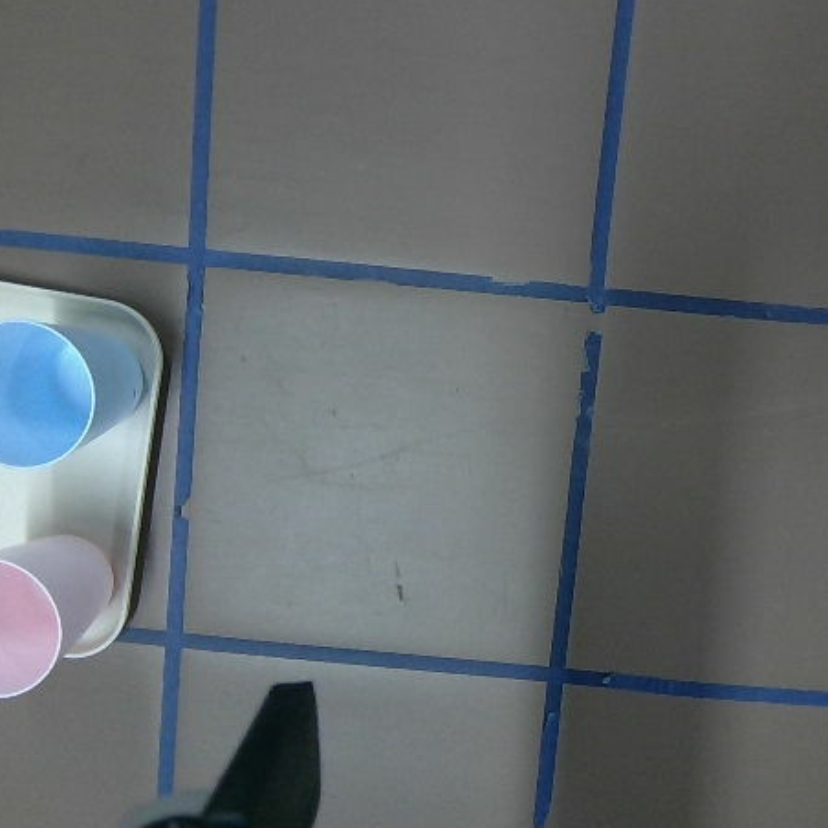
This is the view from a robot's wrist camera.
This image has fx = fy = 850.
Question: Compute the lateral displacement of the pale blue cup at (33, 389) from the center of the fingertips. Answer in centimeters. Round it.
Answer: left 29 centimeters

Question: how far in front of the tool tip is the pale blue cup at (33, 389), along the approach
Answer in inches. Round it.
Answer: around 13 inches

